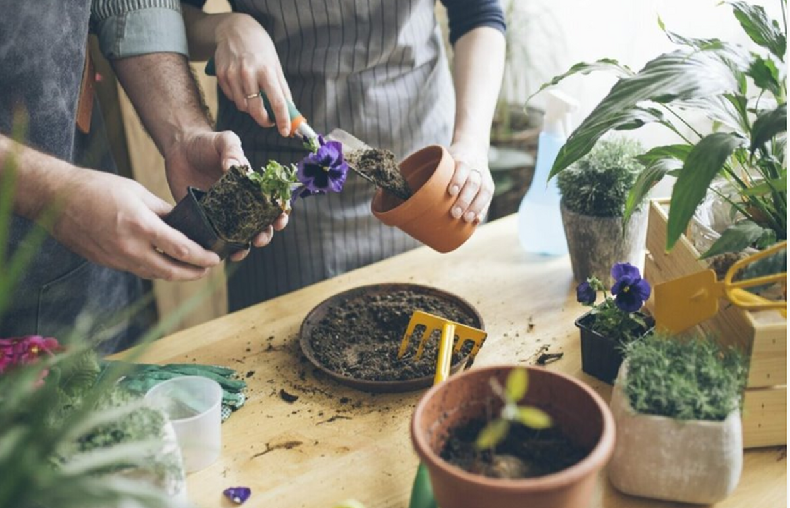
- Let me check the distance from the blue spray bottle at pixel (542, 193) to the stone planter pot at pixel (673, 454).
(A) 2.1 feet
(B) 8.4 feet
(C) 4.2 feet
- (A) 2.1 feet
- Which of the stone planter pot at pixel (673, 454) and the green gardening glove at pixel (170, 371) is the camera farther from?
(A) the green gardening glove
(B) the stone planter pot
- (A) the green gardening glove
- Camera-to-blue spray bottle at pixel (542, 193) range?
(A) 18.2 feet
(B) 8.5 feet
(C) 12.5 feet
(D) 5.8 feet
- (D) 5.8 feet
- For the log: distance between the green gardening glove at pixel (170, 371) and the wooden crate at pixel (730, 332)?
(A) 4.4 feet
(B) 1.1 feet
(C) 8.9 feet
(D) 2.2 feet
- (D) 2.2 feet
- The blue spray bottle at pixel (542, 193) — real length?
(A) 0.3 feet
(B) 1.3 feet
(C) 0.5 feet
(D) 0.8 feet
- (D) 0.8 feet
